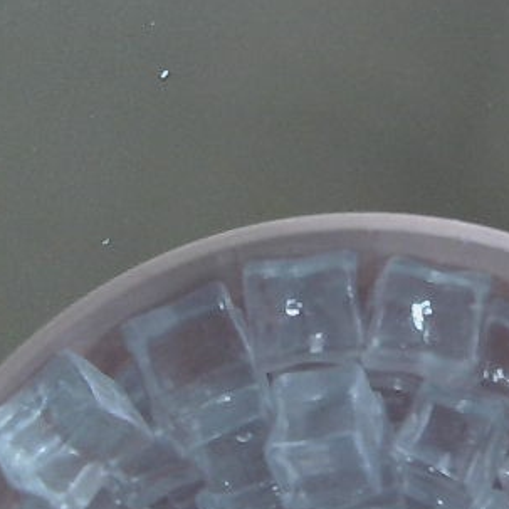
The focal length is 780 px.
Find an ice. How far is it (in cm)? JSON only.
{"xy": [425, 323], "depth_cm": 16.9}
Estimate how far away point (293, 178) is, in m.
0.263
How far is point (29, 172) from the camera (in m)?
0.274
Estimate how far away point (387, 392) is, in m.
0.171
